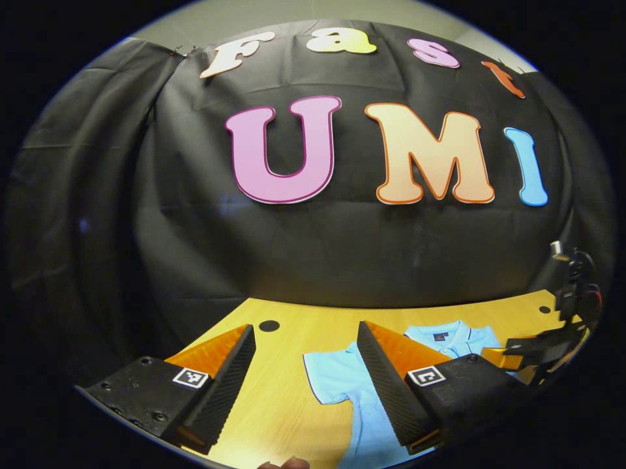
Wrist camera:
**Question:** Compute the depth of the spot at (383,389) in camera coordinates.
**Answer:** ~7.4cm.

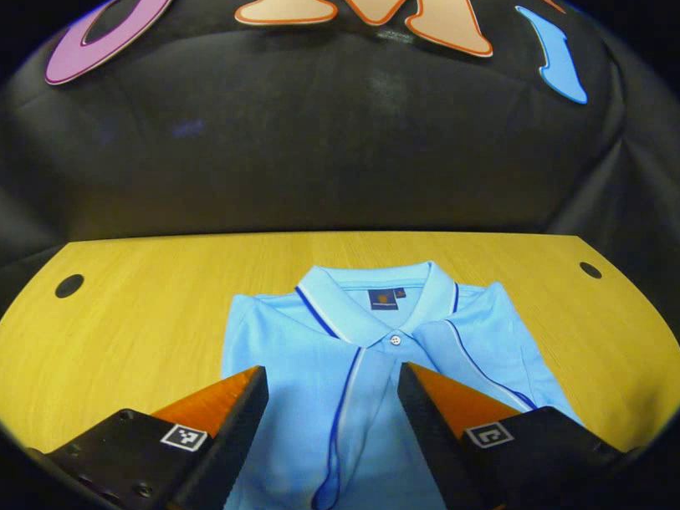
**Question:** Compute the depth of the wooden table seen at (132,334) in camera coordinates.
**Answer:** ~17.4cm.

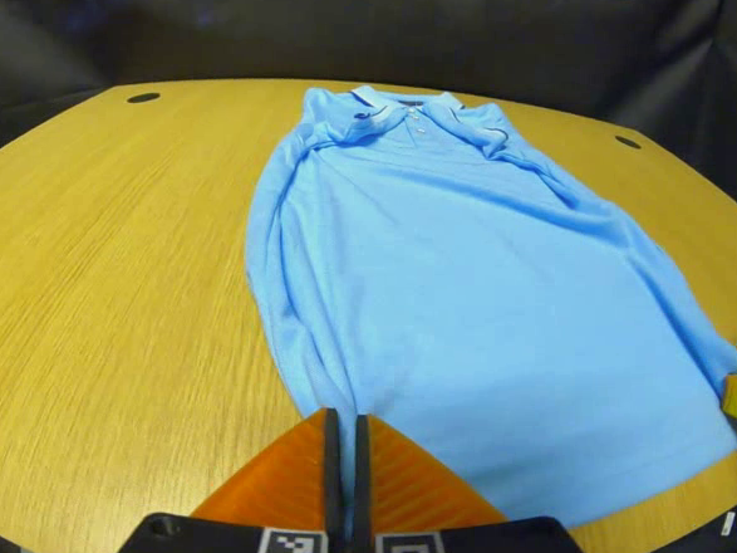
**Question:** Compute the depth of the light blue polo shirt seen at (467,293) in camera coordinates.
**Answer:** ~22.0cm.

